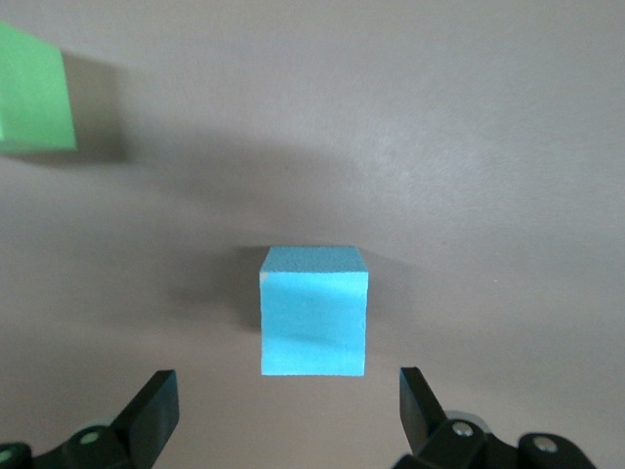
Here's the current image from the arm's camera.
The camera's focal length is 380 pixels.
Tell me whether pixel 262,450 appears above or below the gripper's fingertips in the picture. below
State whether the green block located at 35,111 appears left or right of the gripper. left
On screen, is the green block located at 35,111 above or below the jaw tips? above
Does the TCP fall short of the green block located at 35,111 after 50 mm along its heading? yes
